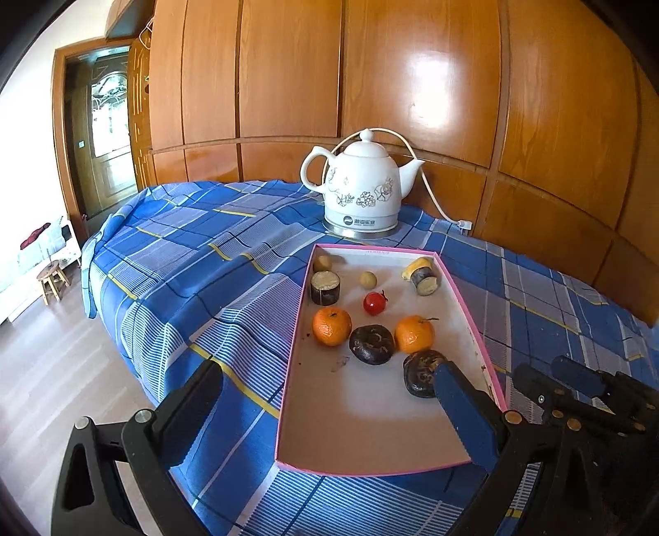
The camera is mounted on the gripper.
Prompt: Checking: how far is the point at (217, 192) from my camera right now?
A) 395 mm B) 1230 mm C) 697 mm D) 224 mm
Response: C

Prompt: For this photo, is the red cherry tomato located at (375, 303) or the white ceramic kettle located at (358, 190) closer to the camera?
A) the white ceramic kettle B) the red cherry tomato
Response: B

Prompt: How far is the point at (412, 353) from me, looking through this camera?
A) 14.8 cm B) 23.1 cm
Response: B

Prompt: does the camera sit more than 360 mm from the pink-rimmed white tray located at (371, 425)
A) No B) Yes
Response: A

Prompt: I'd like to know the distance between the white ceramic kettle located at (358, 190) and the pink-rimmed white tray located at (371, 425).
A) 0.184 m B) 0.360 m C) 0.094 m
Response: B

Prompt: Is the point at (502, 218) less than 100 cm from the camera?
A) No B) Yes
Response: B

